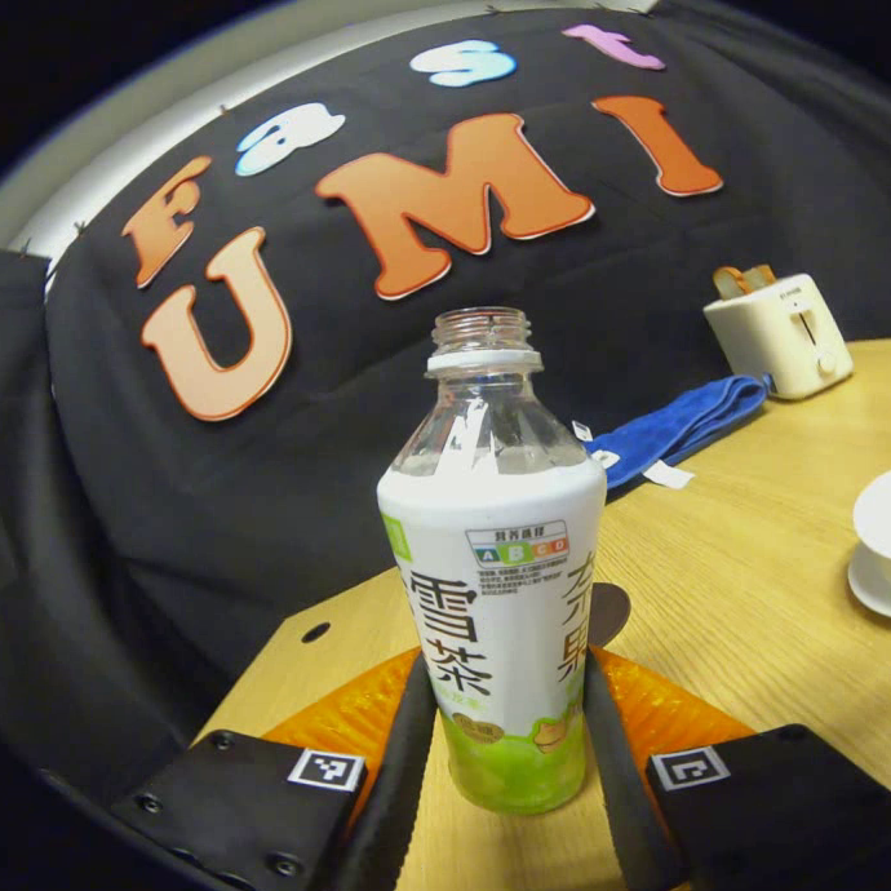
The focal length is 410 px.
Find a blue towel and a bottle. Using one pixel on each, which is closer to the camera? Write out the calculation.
Blue towel: pixel (638, 443), depth ~ 54.3 cm
Bottle: pixel (495, 486), depth ~ 8.6 cm
Depths: 8.6 < 54.3
Closer to the camera: bottle
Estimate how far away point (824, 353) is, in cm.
40.7
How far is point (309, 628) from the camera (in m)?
0.575
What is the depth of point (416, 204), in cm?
48.3
